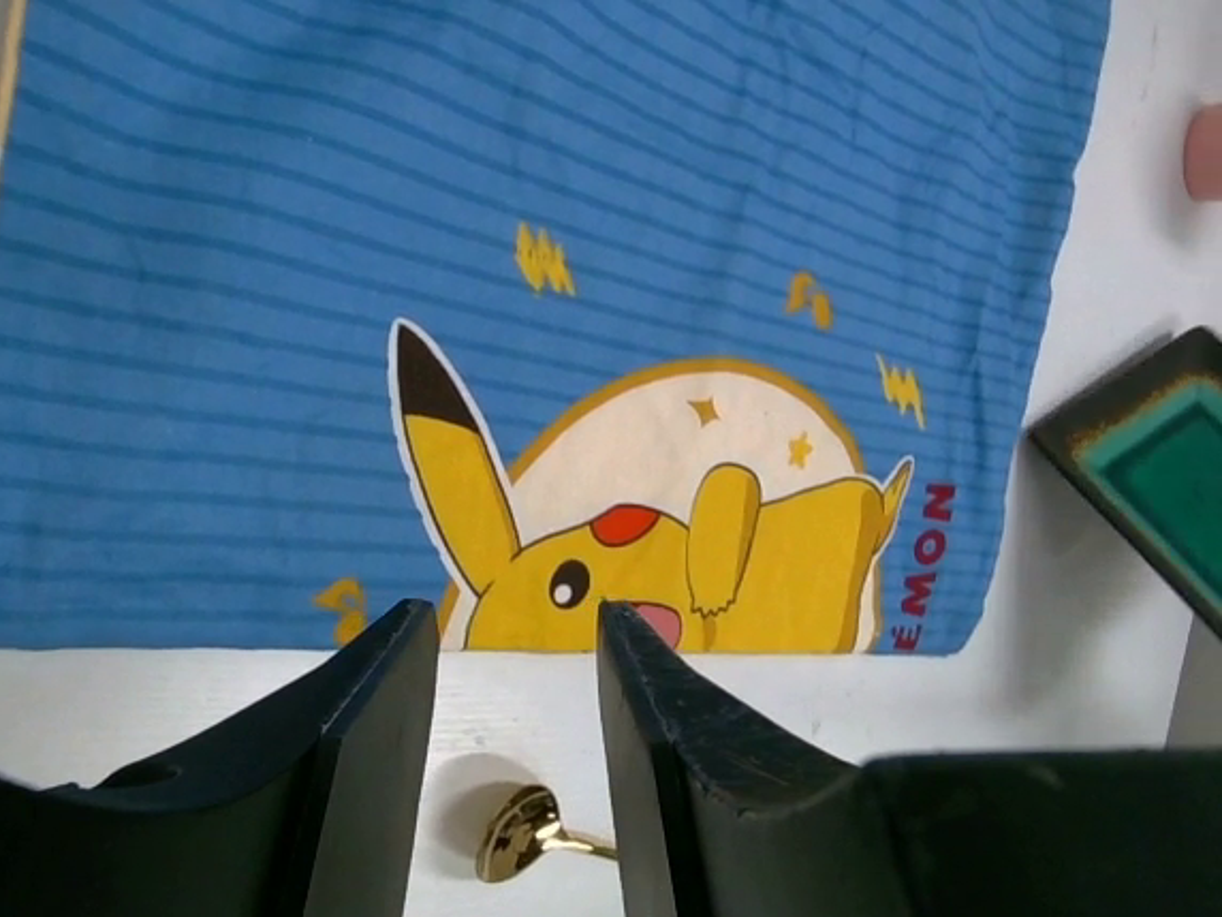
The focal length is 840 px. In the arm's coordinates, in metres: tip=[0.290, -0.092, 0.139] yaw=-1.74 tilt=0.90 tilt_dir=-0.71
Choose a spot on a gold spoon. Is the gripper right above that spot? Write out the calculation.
Gold spoon: pixel (522, 830)
Where the gripper would land: (299, 528)
Offset right in the picture: about 0.078 m
Offset up in the picture: about -0.122 m
Picture right, in the arm's axes = (cos(yaw), sin(yaw)) = (cos(-1.74), sin(-1.74)) = (-0.168, -0.986)
Picture up, in the arm's axes = (-sin(yaw), cos(yaw)) = (0.986, -0.168)
Move = offset right * picture right + offset up * picture up = 0.078 * (-0.168, -0.986) + (-0.122) * (0.986, -0.168) = (-0.133, -0.056) m
New position = tip + move = (0.290, -0.092) + (-0.133, -0.056) = (0.157, -0.148) m
Length of the move = sqrt((-0.133)^2 + (-0.056)^2) = 0.144 m
Lined up (within 0.02 m)? 0.144 >= 0.02, so no
